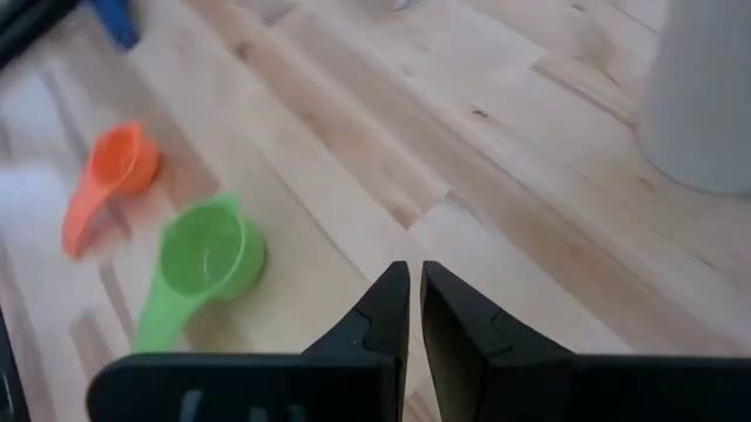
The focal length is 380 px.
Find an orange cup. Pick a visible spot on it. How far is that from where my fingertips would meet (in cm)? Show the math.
Where the fingertips would meet: pixel (417, 277), depth ≈ 10.9 cm
Orange cup: pixel (123, 158), depth ≈ 33.9 cm
Ahead = object depth − fingertip depth = 33.9 − 10.9 = 23.0 cm
Right of the fingertips ≈ -24.1 cm
Down from the fingertips ≈ -6.7 cm
Straight-line distance = √(ahead² + right² + down²) = √(23.0² + (-24.1)² + (-6.7)²) = 34.0 cm
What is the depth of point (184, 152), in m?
0.363
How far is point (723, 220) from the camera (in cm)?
22.1
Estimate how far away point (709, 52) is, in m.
0.154
